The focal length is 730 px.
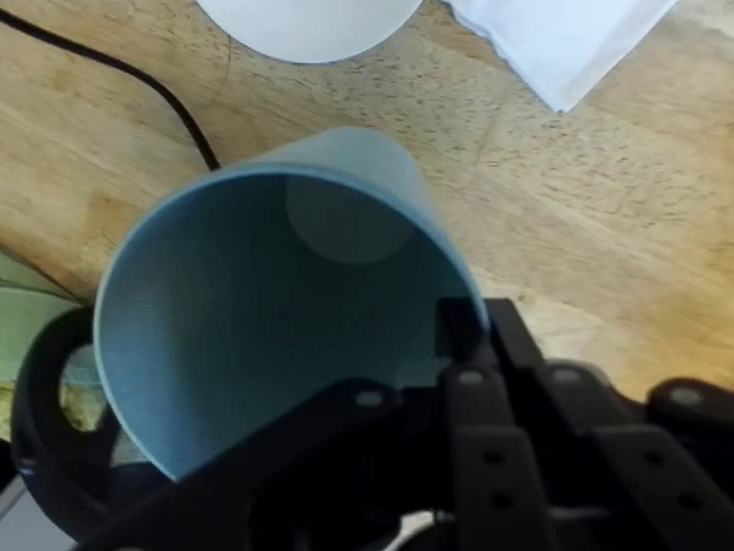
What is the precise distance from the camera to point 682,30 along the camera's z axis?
410 mm

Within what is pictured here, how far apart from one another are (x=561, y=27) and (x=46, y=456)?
383mm

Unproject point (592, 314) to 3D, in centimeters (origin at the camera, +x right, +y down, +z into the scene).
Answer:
(15.3, 2.6, 50.0)

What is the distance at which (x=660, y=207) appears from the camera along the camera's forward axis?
45.8cm

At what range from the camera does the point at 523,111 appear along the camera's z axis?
0.449 meters

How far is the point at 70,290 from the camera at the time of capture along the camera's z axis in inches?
23.08

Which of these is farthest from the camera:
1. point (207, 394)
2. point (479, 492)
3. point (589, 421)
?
point (207, 394)

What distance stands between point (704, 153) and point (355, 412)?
392mm

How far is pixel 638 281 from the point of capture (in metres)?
0.483

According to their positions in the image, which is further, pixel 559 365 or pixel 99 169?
pixel 99 169

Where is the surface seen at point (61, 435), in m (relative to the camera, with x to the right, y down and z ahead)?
(-0.178, 0.093, 0.422)

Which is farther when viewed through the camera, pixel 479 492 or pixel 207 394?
pixel 207 394

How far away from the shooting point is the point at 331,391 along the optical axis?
12.3cm

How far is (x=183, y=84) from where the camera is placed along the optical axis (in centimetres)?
48.6

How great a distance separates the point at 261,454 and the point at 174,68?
42.6 cm

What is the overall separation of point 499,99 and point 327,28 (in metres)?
0.114

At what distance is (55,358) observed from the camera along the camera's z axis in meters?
0.460

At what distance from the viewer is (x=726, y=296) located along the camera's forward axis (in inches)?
18.74

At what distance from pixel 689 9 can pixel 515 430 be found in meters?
0.378

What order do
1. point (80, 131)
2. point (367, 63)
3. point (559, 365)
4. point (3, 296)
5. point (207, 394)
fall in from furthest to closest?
point (3, 296) > point (80, 131) > point (367, 63) > point (207, 394) > point (559, 365)

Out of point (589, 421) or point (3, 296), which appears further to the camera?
point (3, 296)

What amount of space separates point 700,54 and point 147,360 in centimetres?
36.4

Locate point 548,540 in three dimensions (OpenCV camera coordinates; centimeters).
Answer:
(2.0, 2.9, 8.2)
